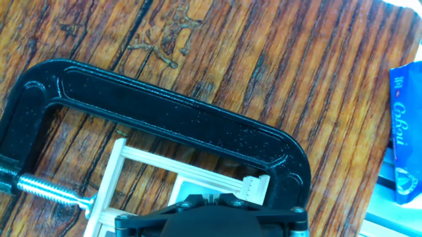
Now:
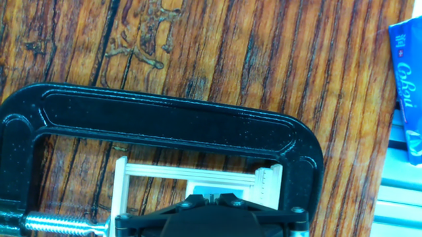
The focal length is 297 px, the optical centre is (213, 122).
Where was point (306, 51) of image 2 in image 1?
[309, 77]
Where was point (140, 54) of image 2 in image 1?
[159, 53]
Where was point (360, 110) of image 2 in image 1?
[353, 142]
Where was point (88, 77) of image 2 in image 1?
[108, 63]
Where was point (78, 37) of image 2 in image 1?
[108, 28]
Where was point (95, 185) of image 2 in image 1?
[91, 163]
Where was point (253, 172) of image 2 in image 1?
[241, 179]
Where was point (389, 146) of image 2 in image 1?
[378, 182]
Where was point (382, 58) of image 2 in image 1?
[380, 97]
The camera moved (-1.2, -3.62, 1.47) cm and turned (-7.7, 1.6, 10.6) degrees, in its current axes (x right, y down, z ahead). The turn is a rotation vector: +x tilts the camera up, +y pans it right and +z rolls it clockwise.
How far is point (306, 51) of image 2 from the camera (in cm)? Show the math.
Same point in image 1: (309, 77)
Lens distortion: small
With the camera's turn undone = (309, 77) rotated by (7.7, -1.6, -10.6) degrees = (289, 19)
Shift in y = 19 - 51 = -32 px
Pixels from centre = 19 - 122 = -103 px
Depth = (focal length · move down - pixels from centre · move ahead) / shift = (297 · (-3.62) - (-103) · 1.47) / (-32) = (-1075.14 - (-151.41)) / (-32) = -923.73 / (-32) = 28.9 cm
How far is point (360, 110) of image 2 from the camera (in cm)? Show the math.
Same point in image 1: (353, 142)
Lens distortion: small
With the camera's turn undone = (353, 142) rotated by (7.7, -1.6, -10.6) degrees = (341, 77)
Shift in y = 77 - 110 = -33 px
Pixels from centre = 77 - 122 = -45 px
Depth = (focal length · move down - pixels from centre · move ahead) / shift = (297 · (-3.62) - (-45) · 1.47) / (-33) = (-1075.14 - (-66.15)) / (-33) = -1008.99 / (-33) = 30.6 cm
